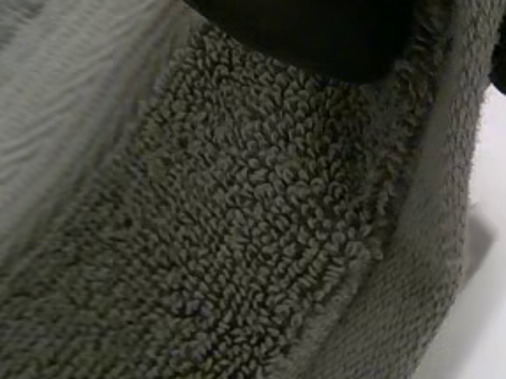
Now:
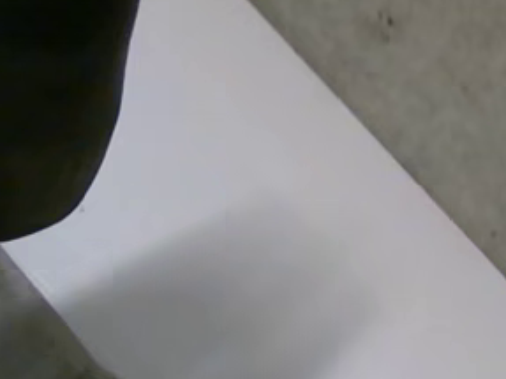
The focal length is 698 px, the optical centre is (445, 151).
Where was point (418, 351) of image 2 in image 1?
out of view
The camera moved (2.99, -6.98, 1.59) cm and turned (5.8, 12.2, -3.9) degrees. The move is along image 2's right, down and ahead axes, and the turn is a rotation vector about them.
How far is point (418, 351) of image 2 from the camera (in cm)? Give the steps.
Match in image 1: out of view, so can't triangulate
Estimated depth ≈ 41.1 cm
